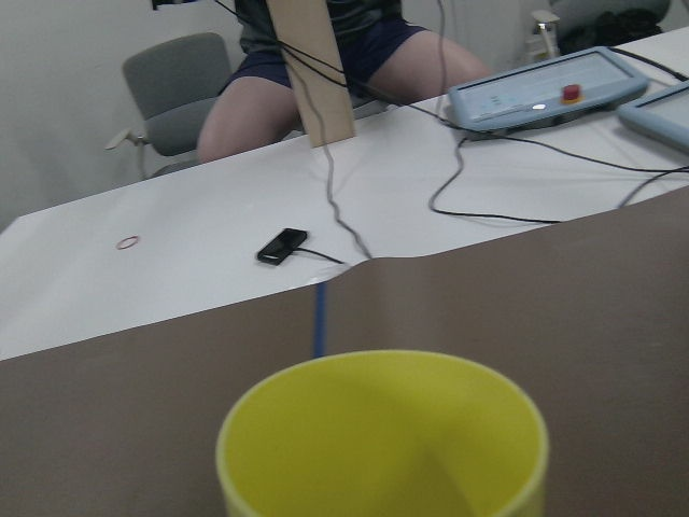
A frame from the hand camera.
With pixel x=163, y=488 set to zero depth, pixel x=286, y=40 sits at 18 inches.
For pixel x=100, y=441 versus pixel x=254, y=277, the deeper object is pixel x=254, y=277.
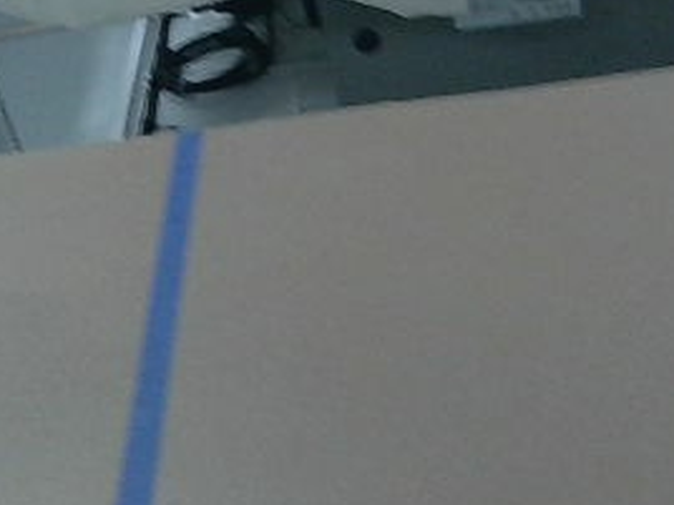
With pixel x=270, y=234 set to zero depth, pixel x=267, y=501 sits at -4 inches.
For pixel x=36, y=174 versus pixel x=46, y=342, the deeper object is pixel x=36, y=174.
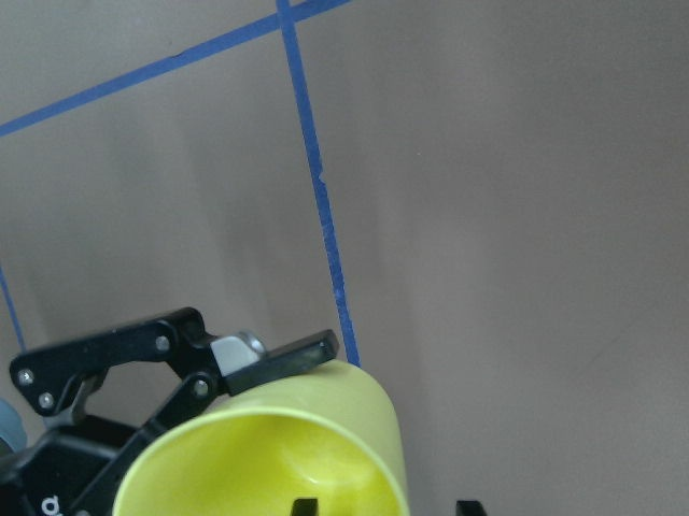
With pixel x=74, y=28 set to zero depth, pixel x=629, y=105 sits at -6 inches.
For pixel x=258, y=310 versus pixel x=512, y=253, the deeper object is pixel x=258, y=310.
